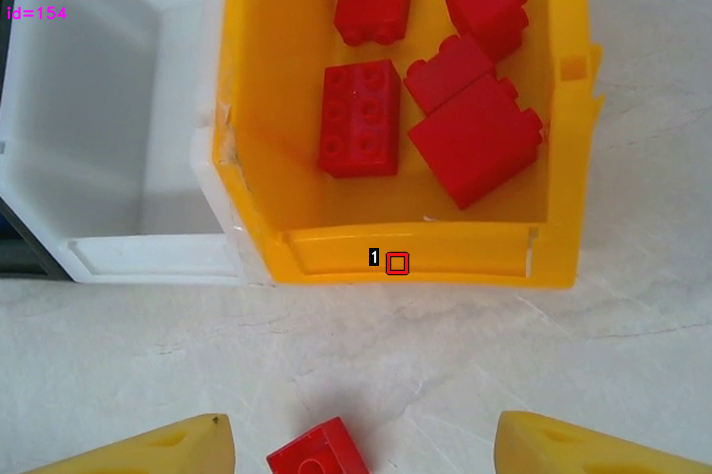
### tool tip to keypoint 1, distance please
About 9.9 cm.

